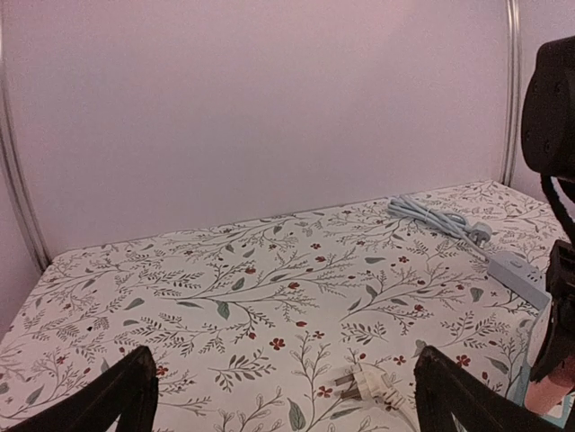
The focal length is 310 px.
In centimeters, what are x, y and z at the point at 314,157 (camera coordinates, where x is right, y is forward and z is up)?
(5.7, 59.1, 10.4)

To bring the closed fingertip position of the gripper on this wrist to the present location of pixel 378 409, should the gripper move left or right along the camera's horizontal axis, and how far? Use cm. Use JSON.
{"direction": "right", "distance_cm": 8.2}

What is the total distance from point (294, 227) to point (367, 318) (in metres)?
0.261

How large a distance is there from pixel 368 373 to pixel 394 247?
0.899ft

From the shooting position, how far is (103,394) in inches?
2.40

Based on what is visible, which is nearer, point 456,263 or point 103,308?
point 103,308

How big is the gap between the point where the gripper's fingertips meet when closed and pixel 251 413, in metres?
0.188

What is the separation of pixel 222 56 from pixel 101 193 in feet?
1.105

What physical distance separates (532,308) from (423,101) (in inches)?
18.94

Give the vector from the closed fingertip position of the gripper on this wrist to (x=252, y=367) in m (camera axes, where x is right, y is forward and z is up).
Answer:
(-0.033, 0.187, -0.104)

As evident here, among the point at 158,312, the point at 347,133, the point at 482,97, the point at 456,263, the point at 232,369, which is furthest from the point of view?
the point at 482,97

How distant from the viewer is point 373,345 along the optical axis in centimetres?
29.4

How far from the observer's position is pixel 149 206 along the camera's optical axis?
1.787ft

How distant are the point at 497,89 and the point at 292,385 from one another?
33.01 inches

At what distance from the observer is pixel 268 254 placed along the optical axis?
48.2cm

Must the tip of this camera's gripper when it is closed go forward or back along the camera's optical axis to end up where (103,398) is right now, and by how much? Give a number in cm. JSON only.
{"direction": "back", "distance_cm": 3.2}

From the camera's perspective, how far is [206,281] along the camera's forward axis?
42.4 centimetres

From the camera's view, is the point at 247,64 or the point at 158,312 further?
the point at 247,64

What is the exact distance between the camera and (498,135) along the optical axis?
27.36 inches

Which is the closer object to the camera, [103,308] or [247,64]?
[103,308]

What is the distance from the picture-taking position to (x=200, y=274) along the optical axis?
439 mm

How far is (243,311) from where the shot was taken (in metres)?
0.360

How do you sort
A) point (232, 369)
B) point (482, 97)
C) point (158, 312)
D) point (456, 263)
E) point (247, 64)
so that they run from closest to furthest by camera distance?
point (232, 369)
point (158, 312)
point (456, 263)
point (247, 64)
point (482, 97)

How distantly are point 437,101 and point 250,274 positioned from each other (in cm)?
55.5

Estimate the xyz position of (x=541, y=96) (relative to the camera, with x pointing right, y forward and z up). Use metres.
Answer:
(0.115, 0.097, 0.051)

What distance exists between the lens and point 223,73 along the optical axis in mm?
491

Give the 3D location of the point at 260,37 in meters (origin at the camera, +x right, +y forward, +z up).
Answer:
(-0.042, 0.481, 0.306)
